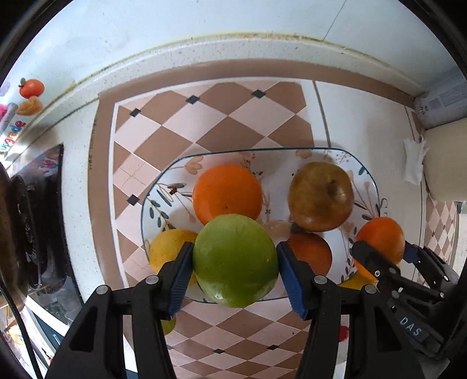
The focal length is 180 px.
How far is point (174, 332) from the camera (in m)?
0.20
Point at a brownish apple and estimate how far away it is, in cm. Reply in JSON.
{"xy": [320, 191], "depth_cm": 13.4}
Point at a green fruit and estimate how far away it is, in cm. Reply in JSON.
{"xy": [235, 265], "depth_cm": 8.8}
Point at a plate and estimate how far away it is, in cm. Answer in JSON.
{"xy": [167, 205], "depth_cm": 18.3}
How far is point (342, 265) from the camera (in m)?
0.18
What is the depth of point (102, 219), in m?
0.20
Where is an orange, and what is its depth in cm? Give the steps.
Pixel: (227, 188)
Edge pixels: (192, 196), (261, 189)
Size in pixels = √((261 - 192)² + (196 - 189)²) = 69 px
Actual size ≈ 5.9 cm
Distance from the camera = focal length · actual size / size in pixels = 180 · 5.9 / 69 = 15.4 cm
